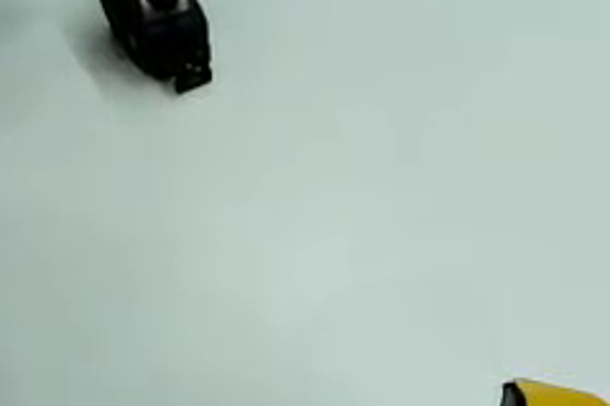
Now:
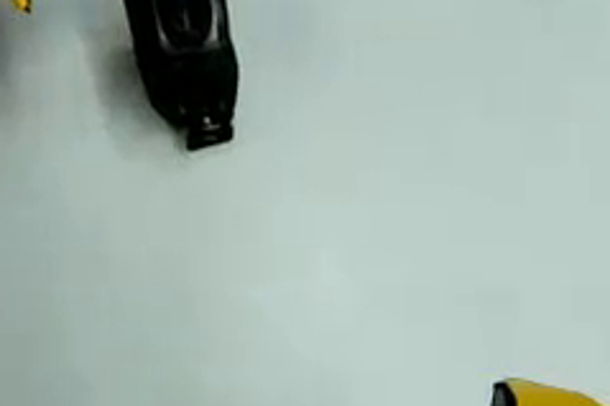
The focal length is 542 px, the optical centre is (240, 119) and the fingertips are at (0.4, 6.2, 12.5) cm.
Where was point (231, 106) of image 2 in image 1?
[207, 53]
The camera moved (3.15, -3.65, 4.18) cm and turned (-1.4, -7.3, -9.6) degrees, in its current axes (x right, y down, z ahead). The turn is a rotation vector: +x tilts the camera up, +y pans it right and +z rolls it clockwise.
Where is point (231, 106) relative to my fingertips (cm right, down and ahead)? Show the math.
In image 1: (207, 53)
Lens distortion: small
Corrected for the turn = (207, 53) rotated by (1.4, 7.3, 9.6) degrees = (288, 41)
Shift in y = 41 - 106 = -65 px
Pixels from centre = 41 - 119 = -78 px
Depth = (focal length × move down - pixels from centre × move ahead) / shift = (542 × (-3.65) - (-78) × 4.18) / (-65) = (-1978.3 - (-326.04)) / (-65) = -1652.26 / (-65) = 25.4 cm
Right of the camera = (x - centre x) × depth / focal length = (231 - 240) × 25.4 / 542 = -0.4 cm
Down from the camera = (y - centre y) × depth / focal length = (106 - 119) × 25.4 / 542 = -0.6 cm
Offset = (right, down, depth) - fingertips = (-0.4, -0.6, 25.4) - (0.4, 6.2, 12.5) = (-0.8, -6.8, 12.9) cm
Between the fingers? no
